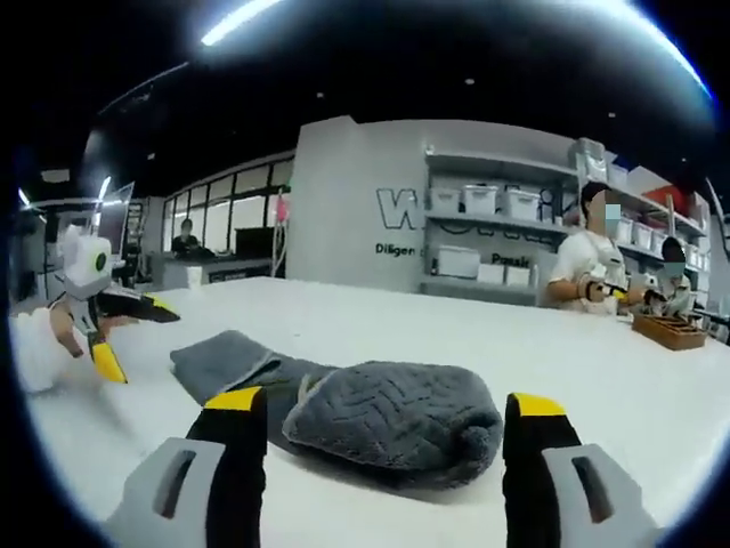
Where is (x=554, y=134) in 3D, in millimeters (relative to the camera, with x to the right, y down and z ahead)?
(2159, -1828, 1897)

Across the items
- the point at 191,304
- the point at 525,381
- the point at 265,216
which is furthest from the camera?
the point at 265,216

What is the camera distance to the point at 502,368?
34.3 cm

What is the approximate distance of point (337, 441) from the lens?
0.15 meters

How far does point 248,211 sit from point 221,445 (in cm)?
453.9

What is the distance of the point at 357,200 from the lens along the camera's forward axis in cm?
269.5

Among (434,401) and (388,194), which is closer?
(434,401)

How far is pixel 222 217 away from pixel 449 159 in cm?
423.3

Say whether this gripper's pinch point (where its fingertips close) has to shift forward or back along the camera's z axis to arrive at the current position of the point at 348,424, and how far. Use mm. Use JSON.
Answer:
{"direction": "forward", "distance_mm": 30}

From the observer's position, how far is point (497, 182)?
2214 millimetres

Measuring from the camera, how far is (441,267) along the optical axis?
7.114ft

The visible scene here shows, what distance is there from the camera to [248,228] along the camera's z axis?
11.291 feet

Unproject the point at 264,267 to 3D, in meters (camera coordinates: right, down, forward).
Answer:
(-1.449, -0.216, 2.854)

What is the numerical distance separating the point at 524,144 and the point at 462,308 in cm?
254.1

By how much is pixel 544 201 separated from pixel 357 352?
274.5 cm

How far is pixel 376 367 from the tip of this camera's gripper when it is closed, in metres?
0.12

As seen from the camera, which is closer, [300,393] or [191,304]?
[300,393]

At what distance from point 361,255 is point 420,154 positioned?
1369 mm

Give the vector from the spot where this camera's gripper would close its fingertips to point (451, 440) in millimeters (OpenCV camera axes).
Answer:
(42, 56, 14)

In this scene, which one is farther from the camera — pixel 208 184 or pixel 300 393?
pixel 208 184

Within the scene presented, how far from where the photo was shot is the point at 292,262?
2.97 meters

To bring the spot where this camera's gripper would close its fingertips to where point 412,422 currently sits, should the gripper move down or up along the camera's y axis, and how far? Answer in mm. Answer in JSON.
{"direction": "down", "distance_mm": 52}

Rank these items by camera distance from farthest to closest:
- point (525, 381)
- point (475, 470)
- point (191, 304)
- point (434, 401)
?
point (191, 304), point (525, 381), point (434, 401), point (475, 470)

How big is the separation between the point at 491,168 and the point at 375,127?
149.3 centimetres

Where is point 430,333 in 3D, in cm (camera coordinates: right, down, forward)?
(11.7, 10.8, 51.2)

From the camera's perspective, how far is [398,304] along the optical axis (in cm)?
78.6

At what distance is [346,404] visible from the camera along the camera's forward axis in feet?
0.59
